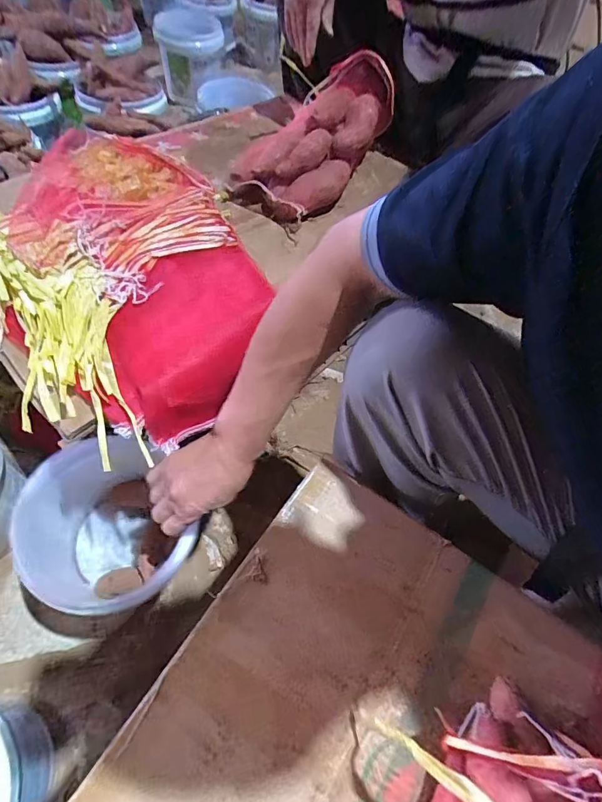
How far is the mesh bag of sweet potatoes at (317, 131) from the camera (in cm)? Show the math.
Endpoints: (236, 203), (386, 64)
Actual size: about 34.3 cm
Apparent size = sqrt((386 - 236)^2 + (203 - 64)^2) = 205 px
Focal length: about 420 px
Depth = focal length * actual size / apparent size = 420 * 34.3 / 205 = 70.3 cm
